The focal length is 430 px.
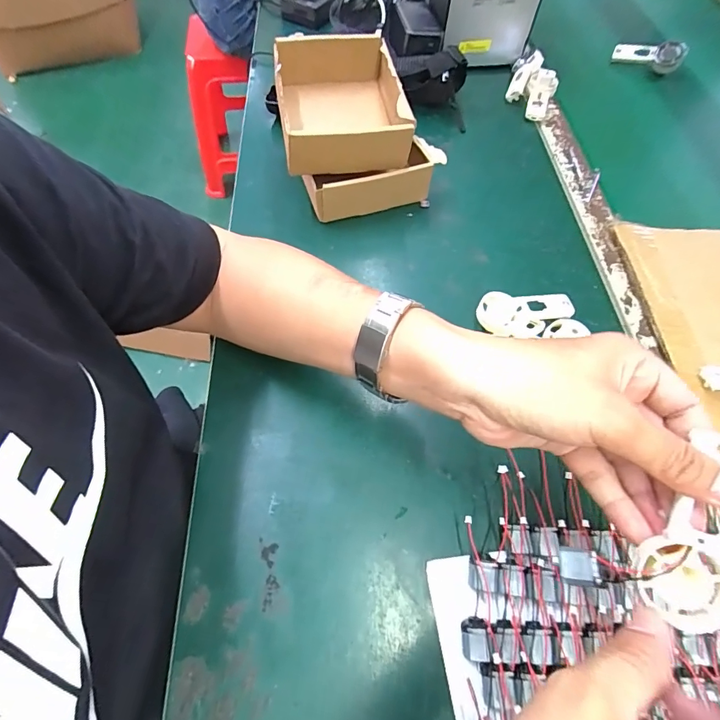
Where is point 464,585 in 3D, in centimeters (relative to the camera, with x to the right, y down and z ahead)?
(7.4, 16.2, 33.0)

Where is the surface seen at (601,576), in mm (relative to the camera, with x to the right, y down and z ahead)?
(125, 112, 243)

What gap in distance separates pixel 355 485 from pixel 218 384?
0.494 ft

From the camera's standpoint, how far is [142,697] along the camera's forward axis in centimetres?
30.1

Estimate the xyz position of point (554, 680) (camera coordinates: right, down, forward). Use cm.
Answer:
(7.5, 12.4, 18.3)

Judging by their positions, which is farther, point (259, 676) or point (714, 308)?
point (714, 308)

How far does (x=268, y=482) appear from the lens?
1.173 feet

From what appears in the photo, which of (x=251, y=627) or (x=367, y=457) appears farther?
(x=367, y=457)

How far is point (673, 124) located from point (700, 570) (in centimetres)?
70.1

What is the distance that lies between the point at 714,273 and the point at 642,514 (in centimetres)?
34.9

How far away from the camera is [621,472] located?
260mm

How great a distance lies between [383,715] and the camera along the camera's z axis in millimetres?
301

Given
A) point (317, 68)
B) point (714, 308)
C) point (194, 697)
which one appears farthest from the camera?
point (317, 68)

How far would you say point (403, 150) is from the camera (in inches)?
17.21

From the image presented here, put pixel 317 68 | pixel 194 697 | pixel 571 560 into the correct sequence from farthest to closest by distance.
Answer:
1. pixel 317 68
2. pixel 194 697
3. pixel 571 560

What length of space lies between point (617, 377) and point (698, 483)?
5.7 cm

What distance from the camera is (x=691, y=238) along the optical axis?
49.0cm

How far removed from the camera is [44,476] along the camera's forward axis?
0.21 meters

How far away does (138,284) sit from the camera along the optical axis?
0.28 m

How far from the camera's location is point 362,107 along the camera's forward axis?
524mm

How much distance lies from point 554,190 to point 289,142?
32.6cm

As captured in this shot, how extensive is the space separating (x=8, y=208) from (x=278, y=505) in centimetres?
26.8

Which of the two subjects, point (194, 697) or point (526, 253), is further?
point (526, 253)
